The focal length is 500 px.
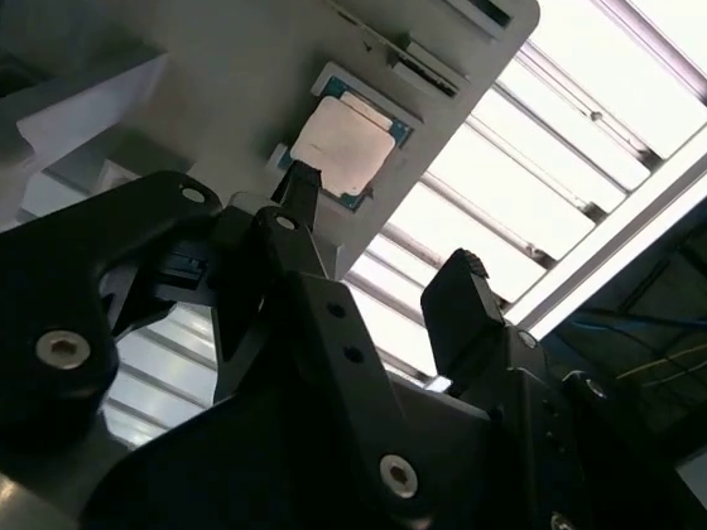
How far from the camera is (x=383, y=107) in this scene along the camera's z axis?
0.240m

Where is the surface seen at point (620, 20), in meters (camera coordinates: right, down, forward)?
(0.128, -0.117, 0.236)

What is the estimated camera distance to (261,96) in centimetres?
24.9

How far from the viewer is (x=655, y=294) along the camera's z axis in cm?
125.3

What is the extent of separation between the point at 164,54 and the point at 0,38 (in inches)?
3.19

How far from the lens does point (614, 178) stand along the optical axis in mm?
278

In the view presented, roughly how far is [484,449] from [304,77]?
0.207m

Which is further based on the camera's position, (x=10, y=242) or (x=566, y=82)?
(x=566, y=82)

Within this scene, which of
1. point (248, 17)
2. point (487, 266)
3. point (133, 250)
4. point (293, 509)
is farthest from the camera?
point (487, 266)

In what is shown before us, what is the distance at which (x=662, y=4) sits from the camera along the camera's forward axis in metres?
0.232

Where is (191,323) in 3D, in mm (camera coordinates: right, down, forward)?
(-108, 39, 334)

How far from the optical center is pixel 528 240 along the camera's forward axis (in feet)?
0.979

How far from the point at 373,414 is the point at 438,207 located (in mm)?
227

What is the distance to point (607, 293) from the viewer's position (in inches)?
49.07

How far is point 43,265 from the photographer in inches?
2.87

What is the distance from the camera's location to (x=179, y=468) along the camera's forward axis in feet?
0.200

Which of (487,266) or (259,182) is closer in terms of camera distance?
(259,182)

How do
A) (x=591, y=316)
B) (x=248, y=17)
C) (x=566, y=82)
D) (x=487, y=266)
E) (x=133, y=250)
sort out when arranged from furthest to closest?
(x=591, y=316) → (x=487, y=266) → (x=566, y=82) → (x=248, y=17) → (x=133, y=250)

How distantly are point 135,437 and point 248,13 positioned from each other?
321 mm

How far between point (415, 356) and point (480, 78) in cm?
18.6

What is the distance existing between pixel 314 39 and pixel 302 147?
0.167 ft

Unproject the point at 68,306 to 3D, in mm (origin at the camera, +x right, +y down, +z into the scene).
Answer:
(-40, 6, 69)

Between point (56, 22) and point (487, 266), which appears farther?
point (487, 266)
